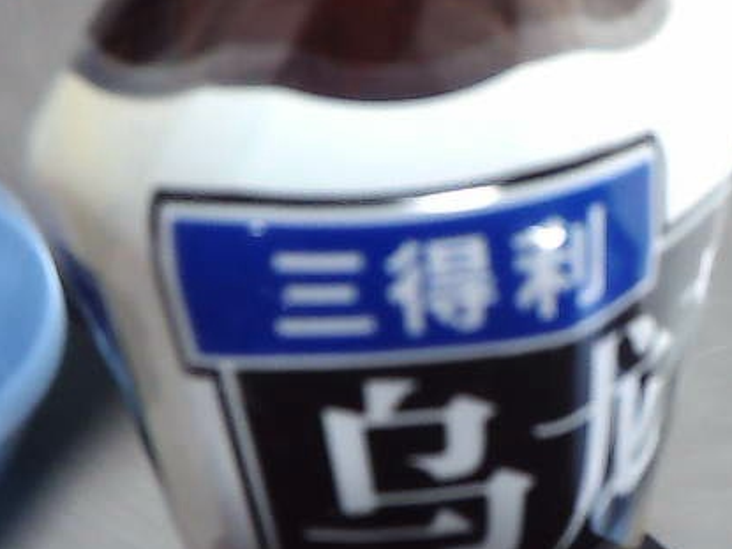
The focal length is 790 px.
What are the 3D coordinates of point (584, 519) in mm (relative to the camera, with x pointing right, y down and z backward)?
(19, 22, -69)

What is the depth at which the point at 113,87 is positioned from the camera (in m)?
0.065

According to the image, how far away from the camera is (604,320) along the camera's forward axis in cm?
6.4

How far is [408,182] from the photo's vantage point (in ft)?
0.186

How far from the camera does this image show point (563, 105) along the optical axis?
63mm

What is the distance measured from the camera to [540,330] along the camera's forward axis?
0.059 m

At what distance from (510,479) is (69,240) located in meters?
0.040

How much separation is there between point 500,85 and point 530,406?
0.084 feet

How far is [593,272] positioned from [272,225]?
0.083ft

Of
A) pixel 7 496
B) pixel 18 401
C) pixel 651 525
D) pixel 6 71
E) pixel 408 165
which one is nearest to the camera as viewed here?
pixel 408 165

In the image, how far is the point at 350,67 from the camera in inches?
2.57

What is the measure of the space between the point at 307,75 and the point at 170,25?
16 mm

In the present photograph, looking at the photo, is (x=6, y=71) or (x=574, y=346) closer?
(x=574, y=346)

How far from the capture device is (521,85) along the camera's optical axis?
63 mm

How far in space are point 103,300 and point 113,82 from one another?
0.017m

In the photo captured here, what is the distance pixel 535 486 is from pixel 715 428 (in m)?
0.467

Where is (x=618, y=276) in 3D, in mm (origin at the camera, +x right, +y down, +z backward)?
(22, 0, -67)

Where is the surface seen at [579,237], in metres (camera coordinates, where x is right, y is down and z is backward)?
(0.017, -0.003, -0.061)

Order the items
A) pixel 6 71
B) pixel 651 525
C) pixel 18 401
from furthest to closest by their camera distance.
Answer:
pixel 651 525 > pixel 6 71 > pixel 18 401

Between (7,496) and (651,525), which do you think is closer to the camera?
(7,496)

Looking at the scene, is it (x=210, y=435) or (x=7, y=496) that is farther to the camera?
(x=7, y=496)

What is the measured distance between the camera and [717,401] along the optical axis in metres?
0.488

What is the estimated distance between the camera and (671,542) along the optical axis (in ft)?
1.382
